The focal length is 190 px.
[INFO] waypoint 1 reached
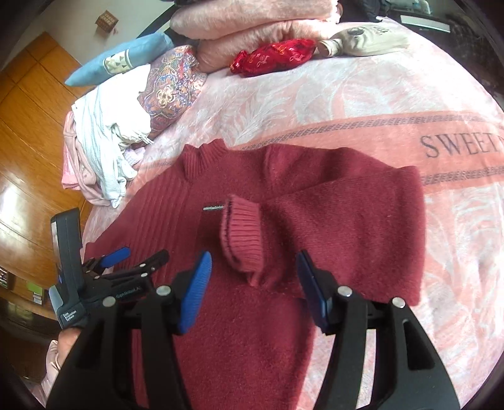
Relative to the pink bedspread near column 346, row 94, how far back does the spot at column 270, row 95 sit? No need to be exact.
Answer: 11 centimeters behind.
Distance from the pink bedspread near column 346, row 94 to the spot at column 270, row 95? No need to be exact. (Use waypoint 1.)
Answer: They're about 18 centimeters apart.
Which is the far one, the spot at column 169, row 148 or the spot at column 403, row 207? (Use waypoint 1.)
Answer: The spot at column 169, row 148, by depth.
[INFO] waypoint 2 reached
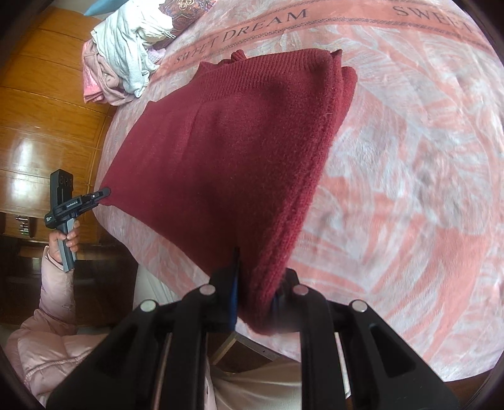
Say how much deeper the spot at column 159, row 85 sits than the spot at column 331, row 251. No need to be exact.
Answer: By about 28 centimeters.
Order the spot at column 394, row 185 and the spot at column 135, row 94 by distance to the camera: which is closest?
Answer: Going with the spot at column 394, row 185.
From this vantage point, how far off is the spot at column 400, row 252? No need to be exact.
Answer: It's roughly 14 centimeters from the lens.
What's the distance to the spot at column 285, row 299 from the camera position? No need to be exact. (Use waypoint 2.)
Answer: About 8 centimeters.
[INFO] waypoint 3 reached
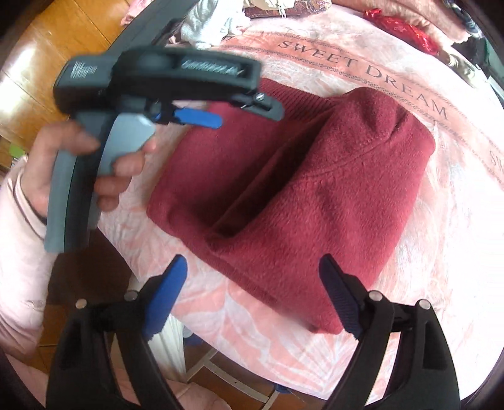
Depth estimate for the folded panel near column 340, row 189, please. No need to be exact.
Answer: 16 centimeters, roughly.
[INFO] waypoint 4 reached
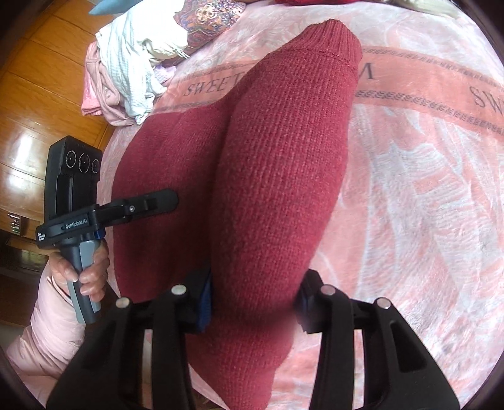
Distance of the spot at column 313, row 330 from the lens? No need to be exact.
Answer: About 7 centimeters.
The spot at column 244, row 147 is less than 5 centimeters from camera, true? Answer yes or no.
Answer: No.
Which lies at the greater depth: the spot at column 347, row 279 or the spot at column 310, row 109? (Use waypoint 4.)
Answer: The spot at column 347, row 279.
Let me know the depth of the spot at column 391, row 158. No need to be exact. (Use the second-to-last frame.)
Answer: Looks like 16 centimeters.
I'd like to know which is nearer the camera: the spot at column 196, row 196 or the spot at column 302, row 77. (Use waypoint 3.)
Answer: Looks like the spot at column 196, row 196.
